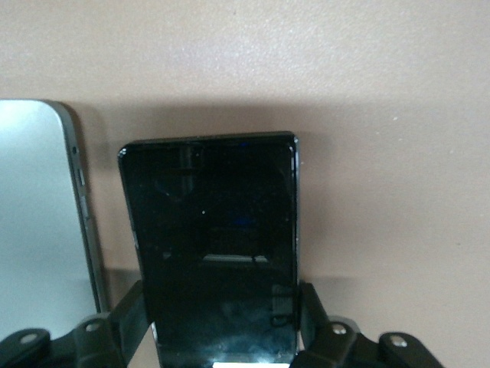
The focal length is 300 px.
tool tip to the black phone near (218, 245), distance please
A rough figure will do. 5 cm.
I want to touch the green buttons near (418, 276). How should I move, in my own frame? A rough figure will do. Green buttons not visible.
